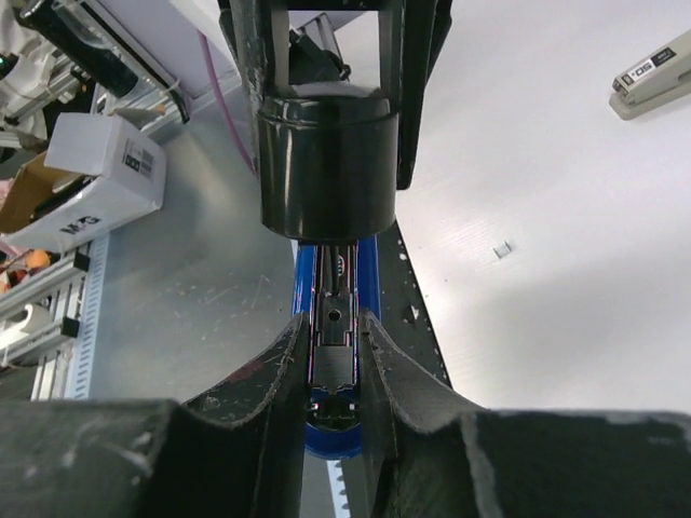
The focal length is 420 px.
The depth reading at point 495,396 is 35cm.
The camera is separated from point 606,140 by 40cm.
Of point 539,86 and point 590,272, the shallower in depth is point 590,272.
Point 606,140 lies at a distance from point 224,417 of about 45cm.
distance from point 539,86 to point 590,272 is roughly 23cm
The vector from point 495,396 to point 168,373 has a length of 38cm.
